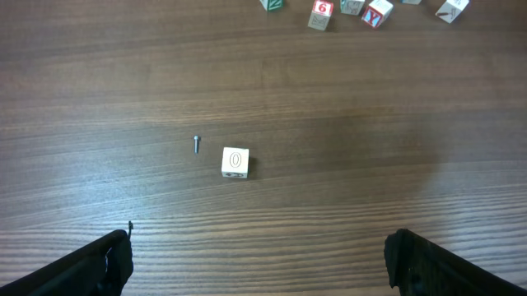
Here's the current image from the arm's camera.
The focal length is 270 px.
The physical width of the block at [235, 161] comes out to 3.0 cm.
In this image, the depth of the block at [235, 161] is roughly 31.6 cm.
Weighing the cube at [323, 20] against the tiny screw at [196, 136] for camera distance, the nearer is the tiny screw.
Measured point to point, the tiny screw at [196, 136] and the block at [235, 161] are 7.0 cm apart.
